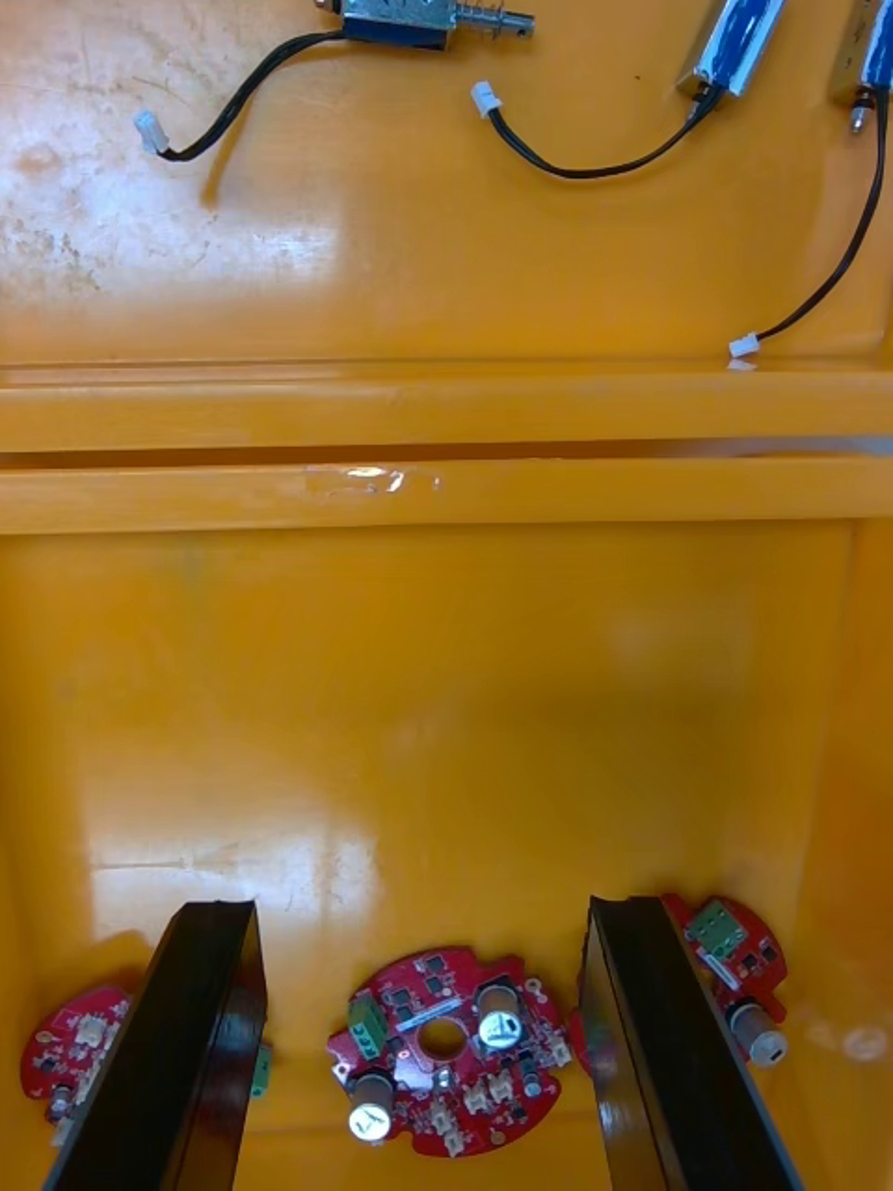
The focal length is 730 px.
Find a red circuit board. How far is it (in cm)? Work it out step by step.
Position in the image: (410, 994)
Edge pixels: (395, 1098), (539, 983)
Apparent span = √((539 - 395)² + (1098 - 983)²) = 184 px
Actual span ≈ 7.6 cm
Depth = focal length × actual span / apparent span = 730 × 7.6 / 184 = 30.2 cm
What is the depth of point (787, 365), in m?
0.222
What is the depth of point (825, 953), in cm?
27.4
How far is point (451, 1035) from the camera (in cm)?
28.9
